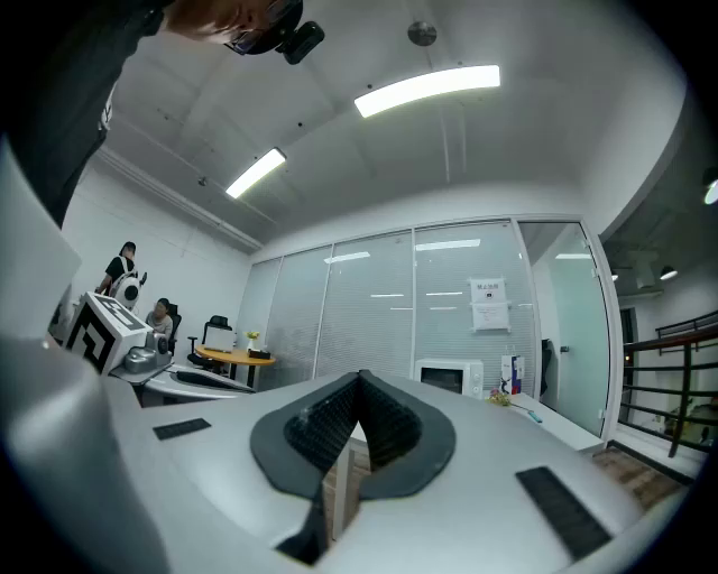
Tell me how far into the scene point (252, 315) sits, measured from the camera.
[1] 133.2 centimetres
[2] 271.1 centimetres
2
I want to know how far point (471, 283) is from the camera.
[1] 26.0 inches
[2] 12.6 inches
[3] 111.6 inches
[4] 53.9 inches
4
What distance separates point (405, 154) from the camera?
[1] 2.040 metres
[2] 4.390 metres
1
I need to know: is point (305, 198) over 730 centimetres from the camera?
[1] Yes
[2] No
2
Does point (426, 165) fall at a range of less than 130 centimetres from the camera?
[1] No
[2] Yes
1
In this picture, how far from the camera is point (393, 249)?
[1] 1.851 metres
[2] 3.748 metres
1
